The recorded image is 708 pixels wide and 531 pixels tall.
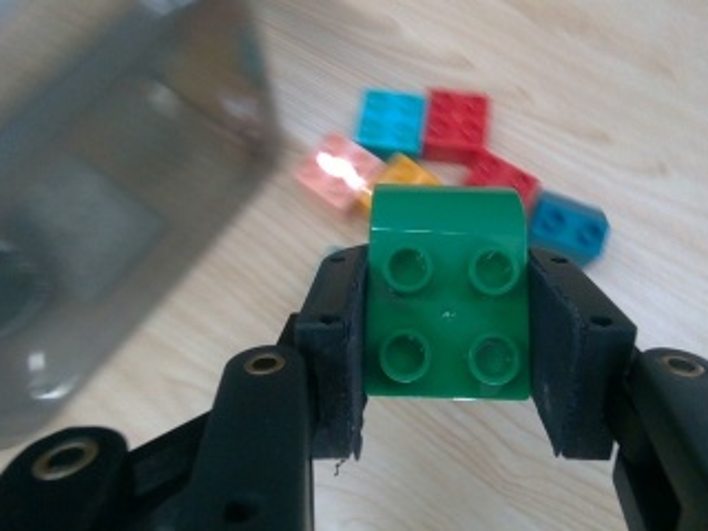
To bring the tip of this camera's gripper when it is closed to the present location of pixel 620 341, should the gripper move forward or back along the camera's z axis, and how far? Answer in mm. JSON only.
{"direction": "back", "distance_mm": 40}

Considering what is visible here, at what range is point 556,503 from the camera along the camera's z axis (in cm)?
19.2

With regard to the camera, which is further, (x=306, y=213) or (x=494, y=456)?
(x=306, y=213)

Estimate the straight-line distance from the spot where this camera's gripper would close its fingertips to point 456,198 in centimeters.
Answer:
2.3

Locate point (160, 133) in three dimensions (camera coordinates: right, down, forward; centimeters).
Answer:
(-10.2, -7.0, 26.4)

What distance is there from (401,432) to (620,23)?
0.259m

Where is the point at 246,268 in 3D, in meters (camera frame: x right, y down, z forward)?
(-0.051, 0.002, 0.237)

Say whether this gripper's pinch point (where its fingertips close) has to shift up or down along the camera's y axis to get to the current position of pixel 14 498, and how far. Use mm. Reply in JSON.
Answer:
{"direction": "down", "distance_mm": 18}

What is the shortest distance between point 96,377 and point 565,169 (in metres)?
0.246

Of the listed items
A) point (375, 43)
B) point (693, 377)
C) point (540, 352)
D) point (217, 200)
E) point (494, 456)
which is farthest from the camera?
point (375, 43)

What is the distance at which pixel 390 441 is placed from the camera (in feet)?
0.675

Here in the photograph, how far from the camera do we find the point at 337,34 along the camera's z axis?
279 mm

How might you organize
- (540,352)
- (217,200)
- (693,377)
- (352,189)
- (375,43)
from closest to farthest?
(693,377), (540,352), (352,189), (217,200), (375,43)

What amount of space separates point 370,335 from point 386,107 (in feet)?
0.539

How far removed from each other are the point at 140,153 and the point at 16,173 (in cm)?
6.3

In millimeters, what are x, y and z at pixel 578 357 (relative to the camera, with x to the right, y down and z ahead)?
(36, 15, 73)

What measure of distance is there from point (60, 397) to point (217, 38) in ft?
0.673

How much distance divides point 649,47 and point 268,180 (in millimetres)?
227

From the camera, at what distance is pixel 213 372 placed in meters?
0.222

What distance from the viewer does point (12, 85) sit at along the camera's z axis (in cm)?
28.3

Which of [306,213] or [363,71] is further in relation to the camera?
[363,71]

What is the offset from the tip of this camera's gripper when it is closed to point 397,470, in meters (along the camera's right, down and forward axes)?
(0.000, 0.080, 0.091)

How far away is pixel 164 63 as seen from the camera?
0.280 metres

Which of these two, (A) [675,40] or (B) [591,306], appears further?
(A) [675,40]

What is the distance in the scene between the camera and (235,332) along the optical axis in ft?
0.745

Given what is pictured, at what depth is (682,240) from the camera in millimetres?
222

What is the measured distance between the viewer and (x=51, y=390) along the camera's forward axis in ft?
0.741
